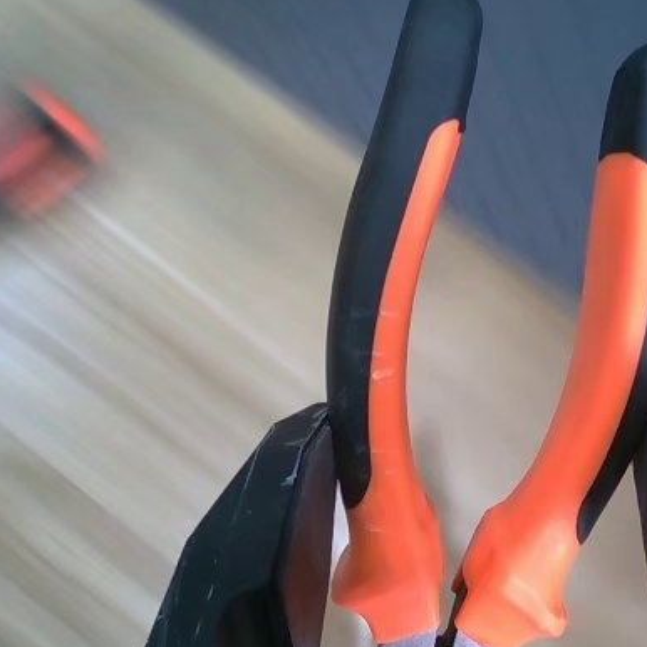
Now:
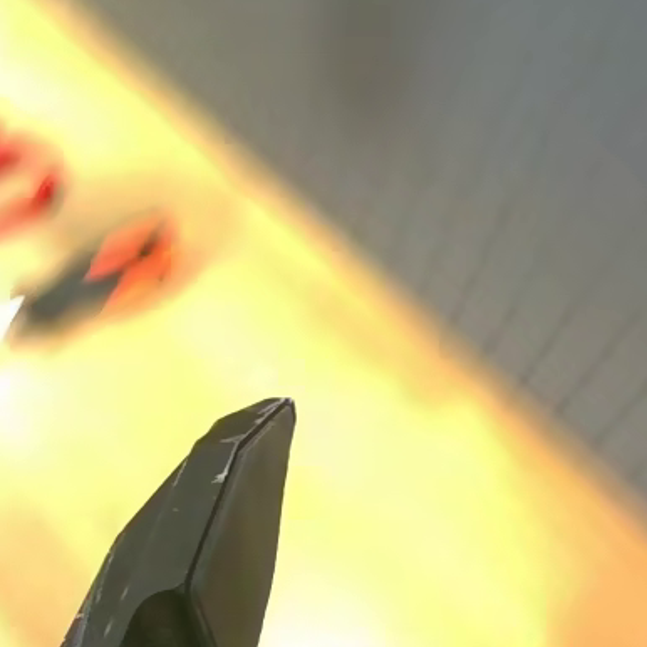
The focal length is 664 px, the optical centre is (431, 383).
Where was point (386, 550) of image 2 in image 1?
hidden
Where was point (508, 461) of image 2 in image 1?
[526, 301]
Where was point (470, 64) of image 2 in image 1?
out of view
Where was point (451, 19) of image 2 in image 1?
out of view
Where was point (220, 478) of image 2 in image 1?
on the gripper
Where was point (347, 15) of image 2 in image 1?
out of view
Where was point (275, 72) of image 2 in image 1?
out of view
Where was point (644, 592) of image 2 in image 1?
out of view
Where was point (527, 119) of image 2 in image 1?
out of view
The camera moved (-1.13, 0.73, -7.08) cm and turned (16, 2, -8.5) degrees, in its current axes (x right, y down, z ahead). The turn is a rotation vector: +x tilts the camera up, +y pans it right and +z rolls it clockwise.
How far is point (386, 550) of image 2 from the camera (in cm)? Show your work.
In image 1: hidden, so can't triangulate
Estimated depth ≈ 29.6 cm
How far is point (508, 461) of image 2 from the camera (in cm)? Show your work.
In image 1: (526, 301)
Lens distortion: small
With the camera's turn undone = (526, 301) rotated by (-16, -2, 8.5) degrees = (500, 500)
Disparity in y = 500 - 461 = 39 px
Pixels from centre = 500 - 383 = 117 px
Depth = (focal length × move down - pixels from centre × move ahead) / disparity = (664 × 0.73 - 117 × (-7.08)) / 39 = (484.72 - (-828.36)) / 39 = 1313.08 / 39 = 33.7 cm
